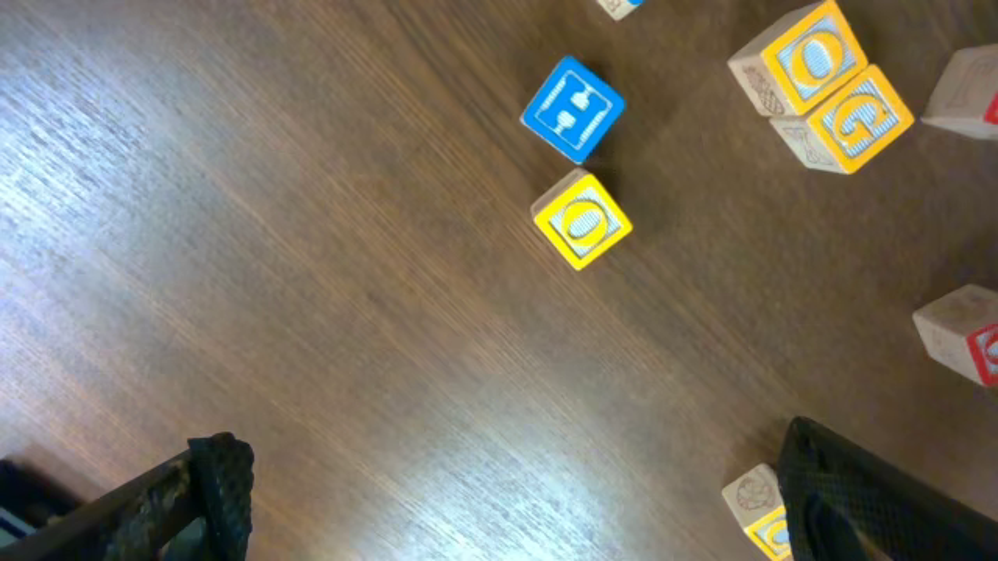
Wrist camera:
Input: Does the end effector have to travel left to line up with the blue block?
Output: no
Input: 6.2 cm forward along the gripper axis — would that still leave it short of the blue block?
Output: yes
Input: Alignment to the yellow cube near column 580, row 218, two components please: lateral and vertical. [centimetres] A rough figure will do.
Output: right 3, up 0
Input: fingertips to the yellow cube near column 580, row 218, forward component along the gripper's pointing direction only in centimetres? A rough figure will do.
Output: 13
